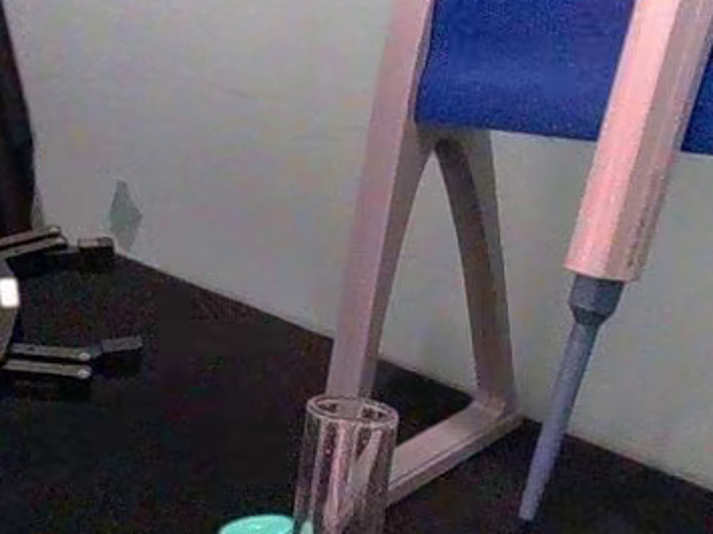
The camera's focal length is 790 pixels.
> Which sits in front relative to the camera, the surface at (569, 155) or the surface at (121, 366)?
The surface at (121, 366).
> does the camera sit more than 20 inches from the surface at (513, 500)
No.
> For the surface at (272, 13) and the surface at (167, 434), how much farther from the camera is the first? I need it in inches.
4.2 inches.
> Let me know the depth of the surface at (157, 432). I need it in inches.
19.5 inches.
> what's the real distance the surface at (121, 366) to the surface at (569, 155)
I need it in inches.
10.7 inches.
